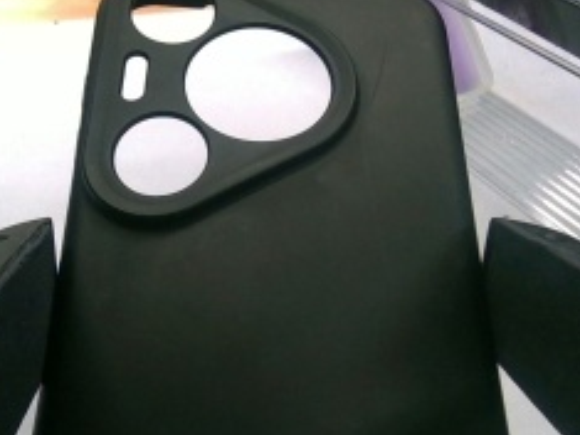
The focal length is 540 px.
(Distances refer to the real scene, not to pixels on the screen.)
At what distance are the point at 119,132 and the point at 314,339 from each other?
48 millimetres

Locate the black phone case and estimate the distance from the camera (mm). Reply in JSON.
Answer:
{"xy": [270, 280], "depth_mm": 82}

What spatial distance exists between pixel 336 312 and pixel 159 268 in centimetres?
2.8

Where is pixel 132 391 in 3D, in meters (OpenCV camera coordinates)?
(-0.023, 0.025, 0.074)

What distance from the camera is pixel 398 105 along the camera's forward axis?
0.332 feet

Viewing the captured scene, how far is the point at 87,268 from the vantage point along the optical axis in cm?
8.1

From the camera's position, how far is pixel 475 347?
3.30 inches

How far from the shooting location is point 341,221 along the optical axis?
8.8cm

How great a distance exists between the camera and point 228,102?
0.324 m

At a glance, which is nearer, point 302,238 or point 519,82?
point 302,238

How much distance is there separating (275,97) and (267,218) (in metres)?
0.265

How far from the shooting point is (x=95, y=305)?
0.257 feet

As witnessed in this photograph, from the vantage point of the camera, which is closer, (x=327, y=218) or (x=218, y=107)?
(x=327, y=218)

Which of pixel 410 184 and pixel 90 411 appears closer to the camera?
pixel 90 411

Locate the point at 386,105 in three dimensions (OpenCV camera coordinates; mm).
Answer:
(17, -20, 101)

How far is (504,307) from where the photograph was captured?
0.090m

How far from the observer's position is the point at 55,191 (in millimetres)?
236

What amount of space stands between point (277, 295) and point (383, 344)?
0.66 inches
